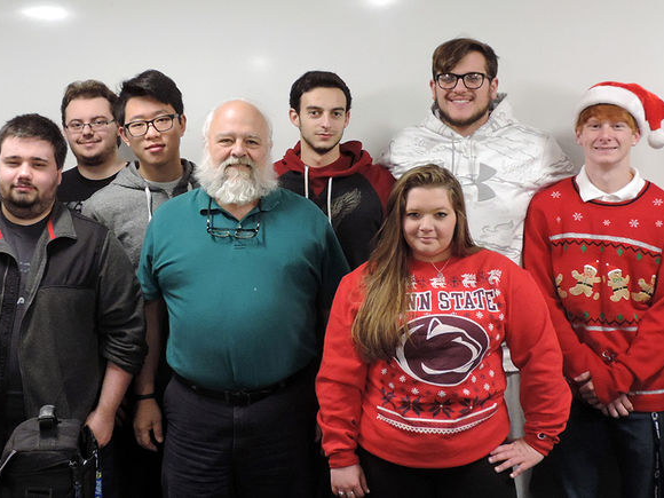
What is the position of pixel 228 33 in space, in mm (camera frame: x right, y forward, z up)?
(-425, 3003, 883)

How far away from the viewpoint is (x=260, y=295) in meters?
2.03

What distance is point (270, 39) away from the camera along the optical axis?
2963 millimetres

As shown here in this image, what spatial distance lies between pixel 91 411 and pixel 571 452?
61.1 inches

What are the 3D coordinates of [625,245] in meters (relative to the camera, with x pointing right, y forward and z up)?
(0.91, 2.30, 0.01)

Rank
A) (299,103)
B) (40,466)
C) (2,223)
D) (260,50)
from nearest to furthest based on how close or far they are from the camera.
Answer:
(40,466)
(2,223)
(299,103)
(260,50)

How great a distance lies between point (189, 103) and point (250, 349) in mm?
1405

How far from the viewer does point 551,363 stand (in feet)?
6.38

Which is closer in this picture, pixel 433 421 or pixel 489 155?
pixel 433 421

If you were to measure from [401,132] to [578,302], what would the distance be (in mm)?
872

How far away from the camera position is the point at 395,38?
2.86 m

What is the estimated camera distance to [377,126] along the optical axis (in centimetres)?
289

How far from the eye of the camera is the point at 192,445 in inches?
80.7

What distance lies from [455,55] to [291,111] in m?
0.58

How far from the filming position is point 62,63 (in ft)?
10.4

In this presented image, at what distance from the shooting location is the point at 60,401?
2.01 meters

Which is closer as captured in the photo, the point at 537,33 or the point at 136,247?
the point at 136,247

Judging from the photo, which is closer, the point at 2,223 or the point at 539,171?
the point at 2,223

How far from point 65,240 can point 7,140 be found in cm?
32

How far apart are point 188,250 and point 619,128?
140 centimetres

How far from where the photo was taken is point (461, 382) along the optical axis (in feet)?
6.22

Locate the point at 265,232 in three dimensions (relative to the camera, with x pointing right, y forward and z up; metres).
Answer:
(-0.19, 2.10, 0.05)

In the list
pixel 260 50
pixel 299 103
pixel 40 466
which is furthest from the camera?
pixel 260 50
